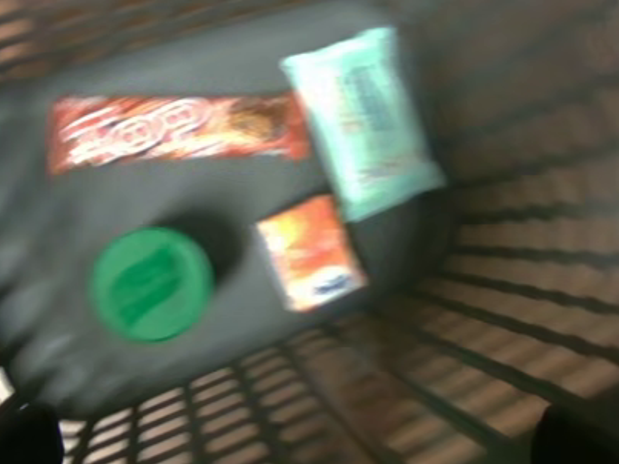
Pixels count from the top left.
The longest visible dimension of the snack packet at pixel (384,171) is 13 centimetres.
